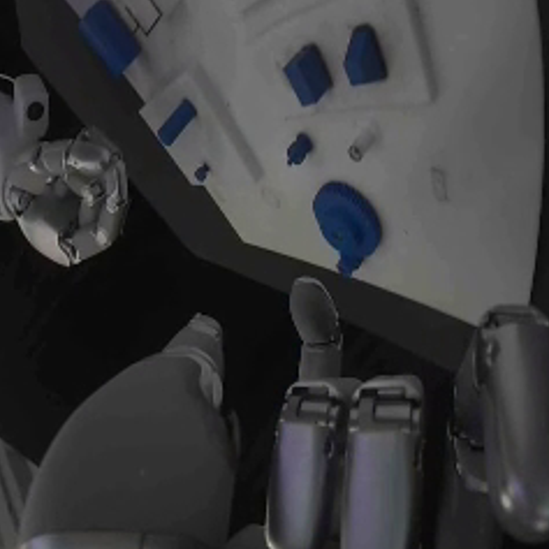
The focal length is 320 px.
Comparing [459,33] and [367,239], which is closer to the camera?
[459,33]

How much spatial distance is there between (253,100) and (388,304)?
0.679ft

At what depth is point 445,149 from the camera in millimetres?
158

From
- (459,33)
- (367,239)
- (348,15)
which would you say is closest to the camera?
(459,33)

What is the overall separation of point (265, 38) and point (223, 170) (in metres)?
0.155

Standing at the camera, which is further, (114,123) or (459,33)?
(114,123)

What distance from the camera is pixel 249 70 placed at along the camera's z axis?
209 mm

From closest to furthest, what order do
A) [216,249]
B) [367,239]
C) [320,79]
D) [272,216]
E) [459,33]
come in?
[459,33] → [320,79] → [367,239] → [272,216] → [216,249]

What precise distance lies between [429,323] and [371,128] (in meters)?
0.171

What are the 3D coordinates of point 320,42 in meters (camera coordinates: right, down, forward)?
(0.025, -0.101, 0.155)

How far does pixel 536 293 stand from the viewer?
16.8 cm

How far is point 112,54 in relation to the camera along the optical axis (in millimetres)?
253

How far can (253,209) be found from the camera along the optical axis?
37.7 centimetres

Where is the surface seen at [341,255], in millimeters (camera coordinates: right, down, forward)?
(60, -14, 279)

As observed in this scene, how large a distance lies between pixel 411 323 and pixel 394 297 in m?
0.031

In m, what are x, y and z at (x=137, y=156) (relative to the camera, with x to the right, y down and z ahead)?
(-0.242, -0.178, 0.527)

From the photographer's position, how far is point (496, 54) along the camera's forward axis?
0.107m

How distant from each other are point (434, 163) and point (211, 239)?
474mm

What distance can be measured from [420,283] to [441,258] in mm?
40

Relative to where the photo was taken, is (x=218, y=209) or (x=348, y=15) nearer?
(x=348, y=15)

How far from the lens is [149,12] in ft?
0.644

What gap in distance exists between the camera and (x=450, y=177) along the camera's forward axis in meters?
0.167

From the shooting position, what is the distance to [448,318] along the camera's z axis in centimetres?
25.4
